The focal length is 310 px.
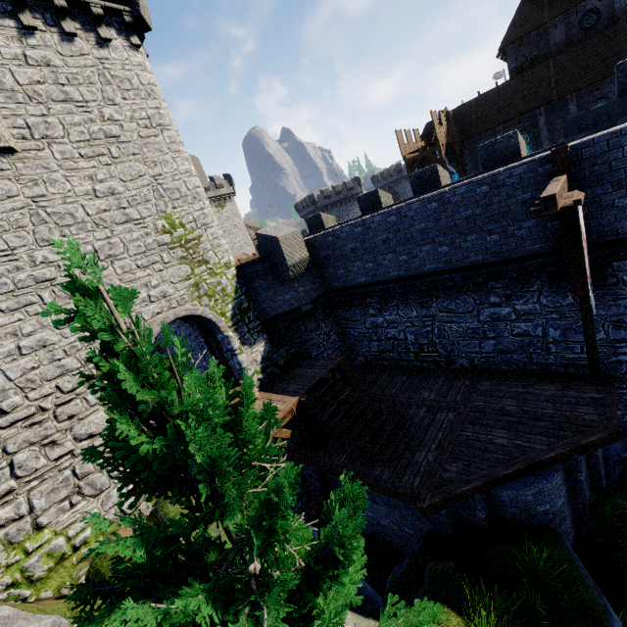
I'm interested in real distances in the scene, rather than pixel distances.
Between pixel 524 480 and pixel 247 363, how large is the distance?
31.4 ft

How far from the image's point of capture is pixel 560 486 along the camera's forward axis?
792 centimetres

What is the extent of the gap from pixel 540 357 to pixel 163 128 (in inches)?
609

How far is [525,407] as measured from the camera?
9.77 meters

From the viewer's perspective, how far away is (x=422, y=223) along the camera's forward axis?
10.8 metres

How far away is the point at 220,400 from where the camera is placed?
3379 mm

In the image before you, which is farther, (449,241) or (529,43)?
(529,43)

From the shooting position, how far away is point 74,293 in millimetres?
2857

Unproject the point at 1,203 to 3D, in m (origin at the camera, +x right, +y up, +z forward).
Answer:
(-8.05, 2.84, 8.09)

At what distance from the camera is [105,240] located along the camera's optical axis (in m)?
9.68

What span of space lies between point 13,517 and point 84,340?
26.8ft

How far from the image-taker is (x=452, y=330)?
40.5 ft

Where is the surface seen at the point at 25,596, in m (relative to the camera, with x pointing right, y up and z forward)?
(-6.48, -6.37, 7.06)

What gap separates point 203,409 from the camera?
3.01 m

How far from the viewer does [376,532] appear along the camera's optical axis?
1128cm

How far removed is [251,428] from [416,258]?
9859 millimetres

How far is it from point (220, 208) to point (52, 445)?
152 feet

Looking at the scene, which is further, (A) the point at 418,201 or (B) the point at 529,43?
(B) the point at 529,43

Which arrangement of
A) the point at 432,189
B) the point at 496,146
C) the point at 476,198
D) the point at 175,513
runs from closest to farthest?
1. the point at 175,513
2. the point at 476,198
3. the point at 496,146
4. the point at 432,189

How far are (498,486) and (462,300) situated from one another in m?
6.11

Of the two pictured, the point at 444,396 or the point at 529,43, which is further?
the point at 529,43

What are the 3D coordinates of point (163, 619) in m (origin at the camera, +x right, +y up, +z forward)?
(-1.23, -2.50, 2.56)

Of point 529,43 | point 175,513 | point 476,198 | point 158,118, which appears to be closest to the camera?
point 175,513
